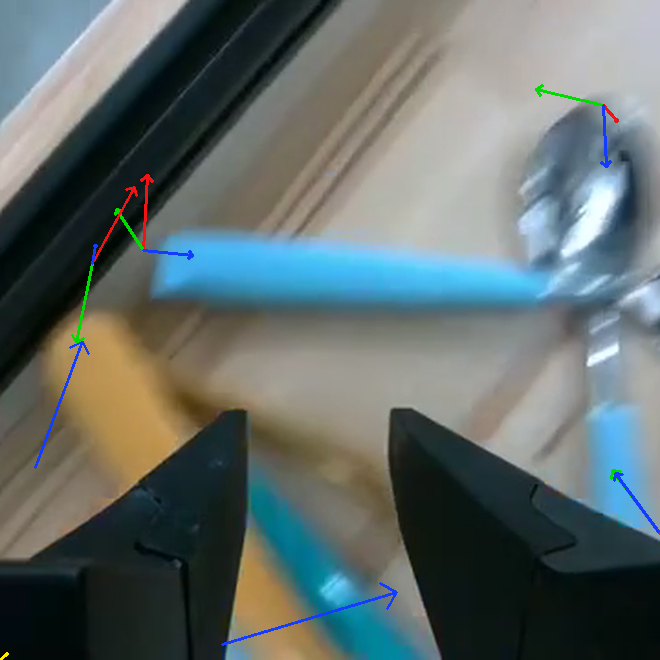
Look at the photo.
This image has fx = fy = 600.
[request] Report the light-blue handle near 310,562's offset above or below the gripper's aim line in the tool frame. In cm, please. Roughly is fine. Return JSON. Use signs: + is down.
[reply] {"down_cm": 4}
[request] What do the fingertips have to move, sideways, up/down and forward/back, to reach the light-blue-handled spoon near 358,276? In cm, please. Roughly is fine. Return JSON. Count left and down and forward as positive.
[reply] {"left_cm": -1, "down_cm": -2, "forward_cm": 3}
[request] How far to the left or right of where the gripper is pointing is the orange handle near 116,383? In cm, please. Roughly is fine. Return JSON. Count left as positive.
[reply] {"left_cm": 4}
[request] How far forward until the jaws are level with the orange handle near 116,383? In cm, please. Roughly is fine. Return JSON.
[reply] {"value_cm": 2}
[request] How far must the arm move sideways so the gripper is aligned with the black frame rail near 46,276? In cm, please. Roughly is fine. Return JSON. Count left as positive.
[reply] {"left_cm": 6}
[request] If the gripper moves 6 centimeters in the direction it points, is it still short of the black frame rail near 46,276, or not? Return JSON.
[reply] {"value": false}
